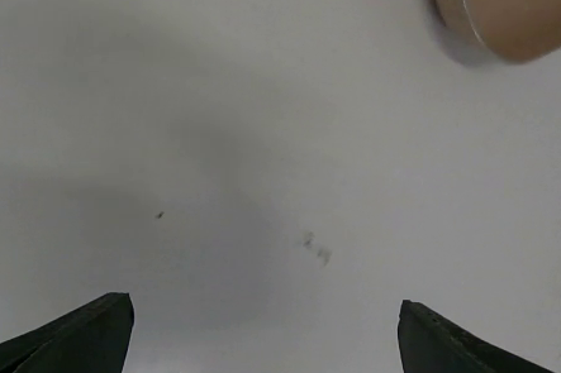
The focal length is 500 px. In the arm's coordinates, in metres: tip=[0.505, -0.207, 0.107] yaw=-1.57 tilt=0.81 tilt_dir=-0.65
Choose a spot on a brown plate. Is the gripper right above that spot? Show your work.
Brown plate: at (522, 1)
Spot straight below the gripper: (163, 247)
Gap right in the image ≈ 0.210 m
Gap up in the image ≈ 0.119 m
Image right, in the arm's axes = (cos(yaw), sin(yaw)) = (cos(-1.57), sin(-1.57)) = (0.001, -1.000)
Image up, in the arm's axes = (-sin(yaw), cos(yaw)) = (1.000, 0.001)
Move = gap right × image right + gap up × image up = 0.210 × (0.001, -1.000) + 0.119 × (1.000, 0.001) = (0.119, -0.210) m
New position = tip + move = (0.505, -0.207) + (0.119, -0.210) = (0.624, -0.417) m
Distance to move = √(0.119² + (-0.210)²) = 0.241 m
Lined up (within 0.02 m)? 0.241 ≥ 0.02, so no
